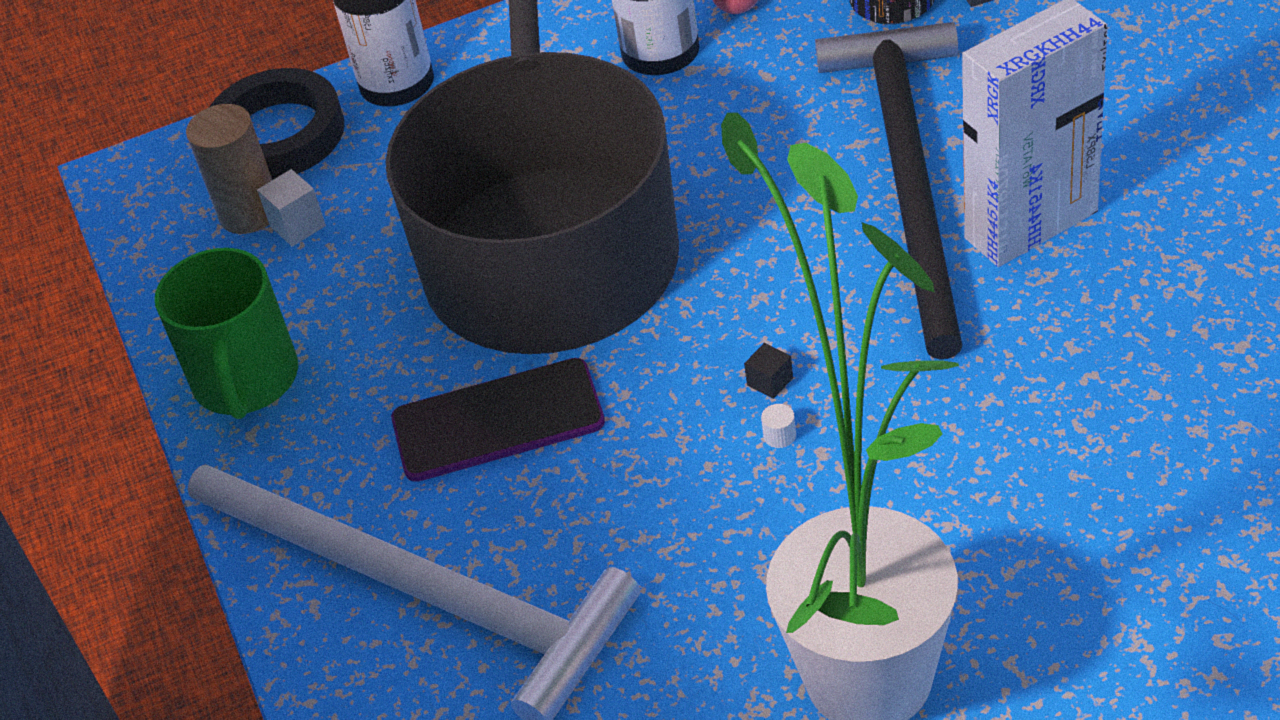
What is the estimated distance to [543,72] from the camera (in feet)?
5.026

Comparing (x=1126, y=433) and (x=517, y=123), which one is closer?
(x=1126, y=433)

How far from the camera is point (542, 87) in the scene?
1.542 m

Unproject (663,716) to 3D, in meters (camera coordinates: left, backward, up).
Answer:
(-0.014, -1.258, -0.217)

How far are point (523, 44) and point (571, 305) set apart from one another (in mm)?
218

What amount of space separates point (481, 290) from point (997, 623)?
42.4 cm

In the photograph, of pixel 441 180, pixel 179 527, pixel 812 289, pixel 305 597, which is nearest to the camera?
pixel 812 289

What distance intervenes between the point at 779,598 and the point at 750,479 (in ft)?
0.647

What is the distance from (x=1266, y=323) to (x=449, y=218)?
0.604m

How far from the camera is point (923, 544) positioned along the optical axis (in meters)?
1.198

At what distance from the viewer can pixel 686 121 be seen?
1625mm

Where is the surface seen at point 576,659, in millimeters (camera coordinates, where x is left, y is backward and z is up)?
(39, -1267, -184)

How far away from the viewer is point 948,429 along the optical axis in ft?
4.532

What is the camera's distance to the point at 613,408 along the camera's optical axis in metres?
1.431

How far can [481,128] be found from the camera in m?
1.556

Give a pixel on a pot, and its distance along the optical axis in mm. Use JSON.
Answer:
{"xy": [534, 179], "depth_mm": 1595}

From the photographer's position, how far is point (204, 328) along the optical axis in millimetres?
1407

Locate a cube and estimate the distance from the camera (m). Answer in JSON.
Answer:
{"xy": [768, 370], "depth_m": 1.406}

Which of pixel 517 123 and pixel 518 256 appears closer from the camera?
pixel 518 256
